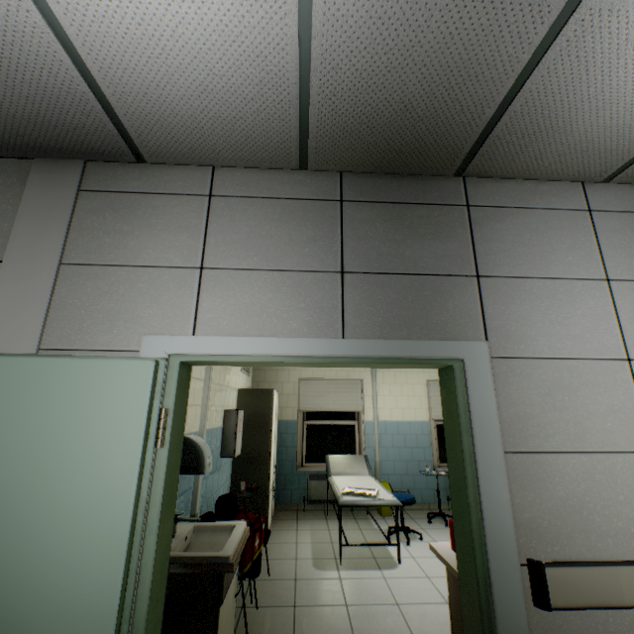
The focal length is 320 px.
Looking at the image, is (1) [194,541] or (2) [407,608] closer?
(1) [194,541]

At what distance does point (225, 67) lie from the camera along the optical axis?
1.42 meters

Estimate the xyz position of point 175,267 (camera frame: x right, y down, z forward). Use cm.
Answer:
(-81, -28, 182)

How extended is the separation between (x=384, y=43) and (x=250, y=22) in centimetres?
55

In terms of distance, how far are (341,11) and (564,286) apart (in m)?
1.85

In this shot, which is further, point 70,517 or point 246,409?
point 246,409

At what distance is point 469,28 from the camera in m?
1.27

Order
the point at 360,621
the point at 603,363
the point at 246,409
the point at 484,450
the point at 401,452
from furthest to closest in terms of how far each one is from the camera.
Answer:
the point at 401,452, the point at 246,409, the point at 360,621, the point at 603,363, the point at 484,450

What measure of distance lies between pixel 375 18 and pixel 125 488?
2.21m

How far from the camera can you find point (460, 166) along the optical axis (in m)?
2.01

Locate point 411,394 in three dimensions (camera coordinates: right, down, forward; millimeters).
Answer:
(1978, 1626, 6629)

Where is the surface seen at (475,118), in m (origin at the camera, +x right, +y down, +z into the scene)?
(0.83, -1.04, 1.66)

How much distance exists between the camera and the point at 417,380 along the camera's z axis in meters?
6.71

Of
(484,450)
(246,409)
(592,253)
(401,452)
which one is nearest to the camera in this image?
(484,450)

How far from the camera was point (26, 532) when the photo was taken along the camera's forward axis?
1311mm

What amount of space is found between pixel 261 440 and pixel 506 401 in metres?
3.85

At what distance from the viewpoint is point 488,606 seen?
1434 millimetres

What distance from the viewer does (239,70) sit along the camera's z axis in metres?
1.43

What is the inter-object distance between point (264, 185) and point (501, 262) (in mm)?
1544

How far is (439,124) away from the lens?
169 cm

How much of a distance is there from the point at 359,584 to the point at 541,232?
384 cm

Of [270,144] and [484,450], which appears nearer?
[484,450]

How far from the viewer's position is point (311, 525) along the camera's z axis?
203 inches
